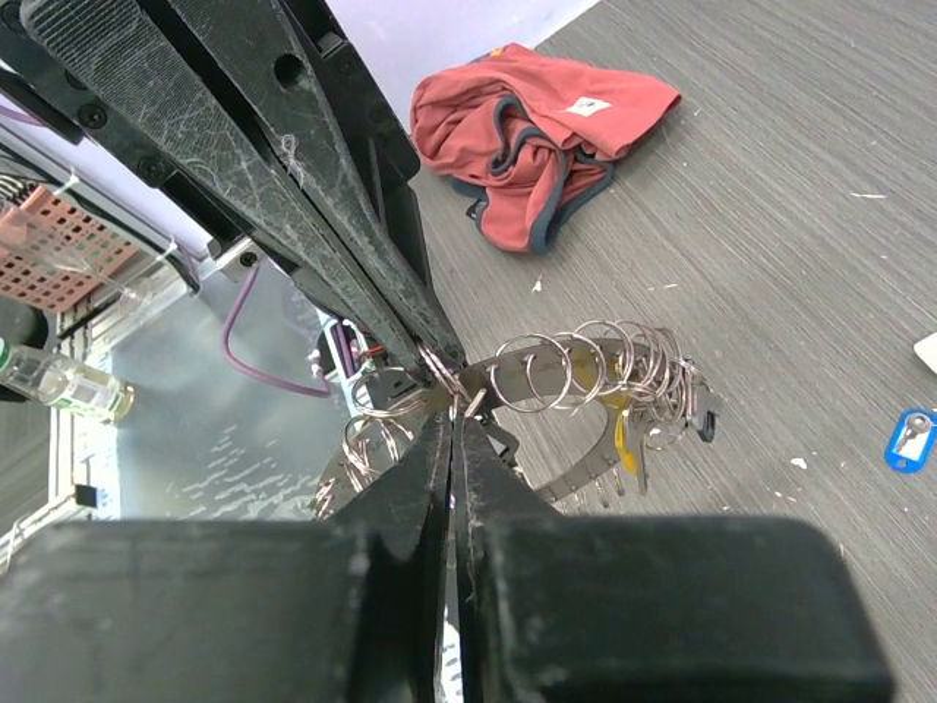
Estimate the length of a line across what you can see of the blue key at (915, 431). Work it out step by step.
True size ≈ 4.9 cm
Opposite edges: (899, 472), (925, 409)
Size in the image = √((925 − 899)² + (472 − 409)²) = 68 px
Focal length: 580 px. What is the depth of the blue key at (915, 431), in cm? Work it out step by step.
Depth = focal length × true size ÷ size in the image = 580 × 4.9 ÷ 68 = 41.8 cm
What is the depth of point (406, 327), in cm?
15.0
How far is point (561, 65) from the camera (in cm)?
61.2
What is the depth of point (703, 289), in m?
0.509
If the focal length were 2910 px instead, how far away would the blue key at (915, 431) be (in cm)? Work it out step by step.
Depth = focal length × true size ÷ size in the image = 2910 × 4.9 ÷ 68 = 209.7 cm
